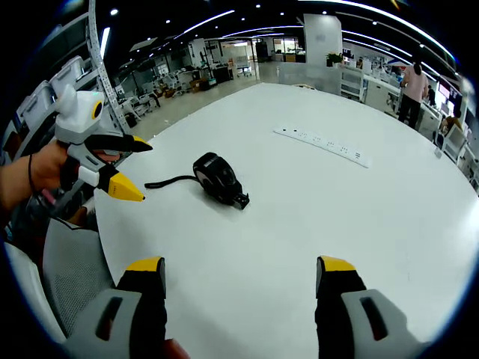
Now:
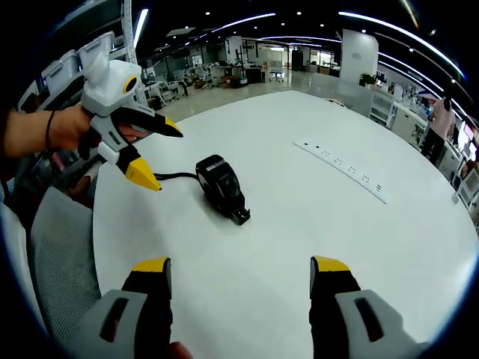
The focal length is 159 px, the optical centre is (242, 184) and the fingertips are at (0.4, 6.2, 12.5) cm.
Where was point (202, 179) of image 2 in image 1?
[201, 175]
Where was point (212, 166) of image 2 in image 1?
[209, 162]
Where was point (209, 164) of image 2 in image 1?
[205, 161]
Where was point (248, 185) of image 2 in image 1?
[241, 175]
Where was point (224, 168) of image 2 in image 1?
[220, 162]
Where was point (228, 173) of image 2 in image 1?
[224, 165]
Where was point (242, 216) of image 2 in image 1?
[242, 201]
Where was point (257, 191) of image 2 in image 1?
[249, 178]
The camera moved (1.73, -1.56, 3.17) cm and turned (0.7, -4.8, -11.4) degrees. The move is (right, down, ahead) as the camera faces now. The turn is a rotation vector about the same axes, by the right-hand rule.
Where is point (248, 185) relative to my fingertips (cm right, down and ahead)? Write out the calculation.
In image 1: (241, 175)
Lens distortion: small
Corrected for the turn = (241, 175) rotated by (-0.7, 4.8, 11.4) degrees = (256, 178)
Parallax in x = 256 - 248 = 8 px, too small to triangulate
Depth ≈ 31.3 cm
Right of the camera = (x - centre x) · depth / focal length = (248 - 242) · 31.3 / 159 = 1.2 cm
Down from the camera = (y - centre y) · depth / focal length = (185 - 184) · 31.3 / 159 = 0.2 cm
Offset = (right, down, depth) - fingertips = (1.2, 0.2, 31.3) - (0.4, 6.2, 12.5) = (0.8, -6.0, 18.8) cm
Between the fingers? no
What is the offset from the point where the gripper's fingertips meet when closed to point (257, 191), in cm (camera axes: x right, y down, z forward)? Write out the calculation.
In image 1: (249, 178)
Lens distortion: small
Corrected for the turn = (249, 178) rotated by (-0.7, 4.8, 11.4) degrees = (263, 183)
Parallax in y = 183 - 191 = -8 px, too small to triangulate
Depth ≈ 30.2 cm
Right of the camera = (x - centre x) · depth / focal length = (257 - 242) · 30.2 / 159 = 2.8 cm
Down from the camera = (y - centre y) · depth / focal length = (191 - 184) · 30.2 / 159 = 1.3 cm
Offset = (right, down, depth) - fingertips = (2.8, 1.3, 30.2) - (0.4, 6.2, 12.5) = (2.4, -4.9, 17.7) cm
Between the fingers? no
